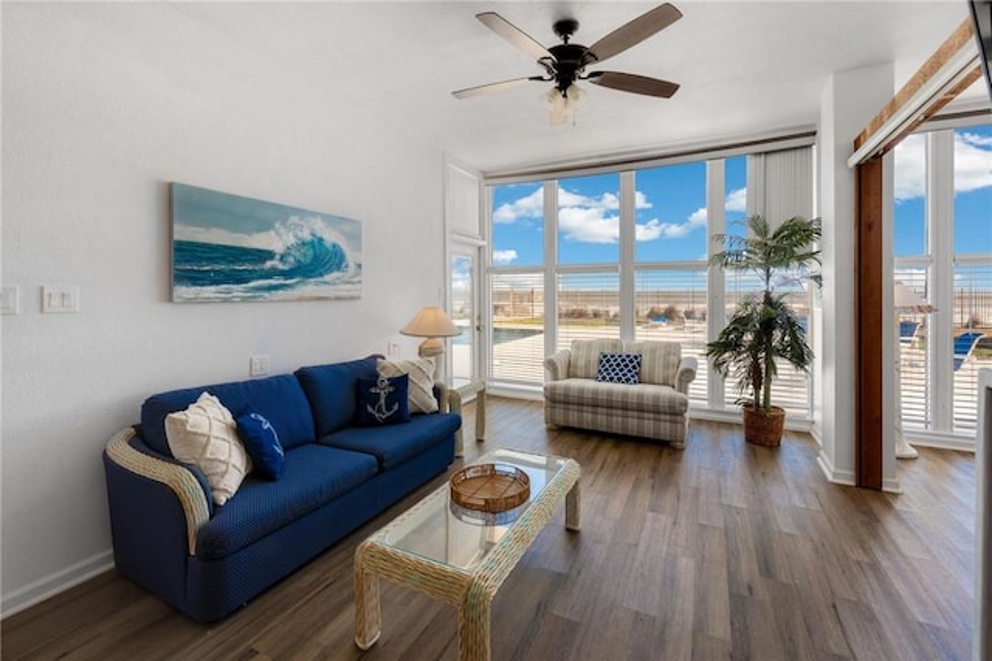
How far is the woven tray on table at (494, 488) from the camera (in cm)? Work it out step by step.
Endpoints: (449, 488), (530, 488)
Actual size ≈ 39.3 cm
Size in pixels = 530 - 449 = 81 px
Focal length ≈ 450 px
Distance from the camera = focal length · actual size / size in pixels = 450 · 39.3 / 81 = 218.3 cm
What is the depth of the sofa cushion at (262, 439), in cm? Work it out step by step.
Endpoints: (245, 408), (277, 479)
Actual size ≈ 39.1 cm
Size in pixels = √((277 - 245)² + (479 - 408)²) = 78 px
Distance from the camera = focal length · actual size / size in pixels = 450 · 39.1 / 78 = 225.6 cm
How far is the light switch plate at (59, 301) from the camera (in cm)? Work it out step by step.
Endpoints: (40, 299), (79, 299)
Actual size ≈ 18.1 cm
Size in pixels = 79 - 40 = 39 px
Distance from the camera = focal length · actual size / size in pixels = 450 · 18.1 / 39 = 208.8 cm
